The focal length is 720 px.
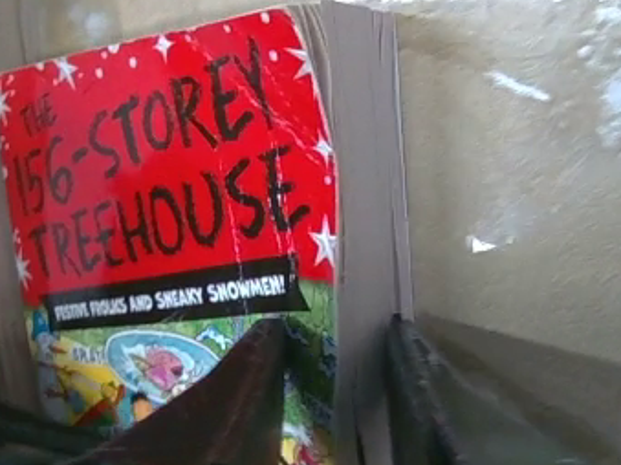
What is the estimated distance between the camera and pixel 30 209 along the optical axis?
0.204m

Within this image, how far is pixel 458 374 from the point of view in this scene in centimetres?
10.7

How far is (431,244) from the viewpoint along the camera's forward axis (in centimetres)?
14.3

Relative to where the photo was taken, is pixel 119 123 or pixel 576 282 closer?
pixel 576 282

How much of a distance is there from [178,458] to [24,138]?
0.484ft

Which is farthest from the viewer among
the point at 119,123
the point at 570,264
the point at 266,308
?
the point at 119,123

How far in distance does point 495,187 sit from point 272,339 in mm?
49

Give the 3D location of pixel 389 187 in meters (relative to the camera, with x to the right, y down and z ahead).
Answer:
(0.015, -0.009, 0.140)

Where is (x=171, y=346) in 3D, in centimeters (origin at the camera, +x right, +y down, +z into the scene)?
(-3.2, 2.7, 16.9)

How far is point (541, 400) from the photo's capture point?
133 mm

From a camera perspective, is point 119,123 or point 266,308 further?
point 119,123

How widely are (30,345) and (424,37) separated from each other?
151mm

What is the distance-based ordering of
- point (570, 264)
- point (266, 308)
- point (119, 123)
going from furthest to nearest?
point (119, 123) > point (266, 308) > point (570, 264)

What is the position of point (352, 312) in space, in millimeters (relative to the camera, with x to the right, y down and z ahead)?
(8, 15, 135)

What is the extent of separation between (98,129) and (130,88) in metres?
0.017

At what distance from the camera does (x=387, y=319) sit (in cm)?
14.0

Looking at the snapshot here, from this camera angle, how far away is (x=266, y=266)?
144mm

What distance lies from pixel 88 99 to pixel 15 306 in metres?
0.078

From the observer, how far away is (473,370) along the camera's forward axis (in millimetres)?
142

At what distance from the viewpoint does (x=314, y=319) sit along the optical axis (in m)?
0.137

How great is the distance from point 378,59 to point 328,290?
0.045m

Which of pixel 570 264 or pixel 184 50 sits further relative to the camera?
pixel 184 50

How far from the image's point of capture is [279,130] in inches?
5.42
